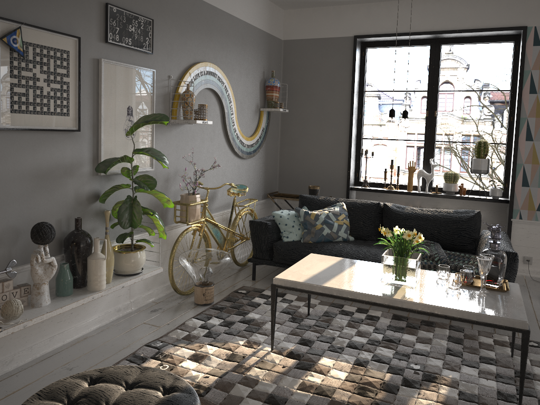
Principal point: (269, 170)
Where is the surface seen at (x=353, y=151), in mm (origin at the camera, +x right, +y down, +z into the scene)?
(1024, -241, 5753)

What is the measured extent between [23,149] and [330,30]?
13.3ft

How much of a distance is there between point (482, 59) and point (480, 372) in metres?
34.3

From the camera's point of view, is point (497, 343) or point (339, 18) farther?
point (339, 18)

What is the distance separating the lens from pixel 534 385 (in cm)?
271

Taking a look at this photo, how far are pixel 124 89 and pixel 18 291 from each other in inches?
60.8

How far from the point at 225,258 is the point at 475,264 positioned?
1.99m

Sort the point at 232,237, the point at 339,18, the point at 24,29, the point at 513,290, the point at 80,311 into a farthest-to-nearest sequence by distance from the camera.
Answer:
the point at 339,18 → the point at 232,237 → the point at 80,311 → the point at 513,290 → the point at 24,29

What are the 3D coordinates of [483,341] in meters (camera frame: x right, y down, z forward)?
(1.50, 1.20, 3.28)

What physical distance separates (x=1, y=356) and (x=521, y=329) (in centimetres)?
286

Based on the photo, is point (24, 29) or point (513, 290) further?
point (513, 290)

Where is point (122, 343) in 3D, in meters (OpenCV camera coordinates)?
(-0.98, 1.15, 3.10)

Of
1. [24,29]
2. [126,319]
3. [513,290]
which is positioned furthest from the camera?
[126,319]

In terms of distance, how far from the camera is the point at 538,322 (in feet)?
12.2

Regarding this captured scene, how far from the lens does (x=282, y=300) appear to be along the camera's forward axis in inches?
156

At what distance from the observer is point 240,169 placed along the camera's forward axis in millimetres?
5193

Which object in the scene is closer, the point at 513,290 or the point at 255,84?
the point at 513,290

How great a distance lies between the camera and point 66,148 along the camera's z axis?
9.85ft

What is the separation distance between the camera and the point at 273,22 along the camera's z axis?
5724mm

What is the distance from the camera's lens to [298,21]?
591 centimetres

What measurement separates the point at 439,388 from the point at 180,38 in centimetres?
325

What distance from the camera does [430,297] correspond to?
2703mm

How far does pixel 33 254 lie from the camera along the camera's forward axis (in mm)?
2613
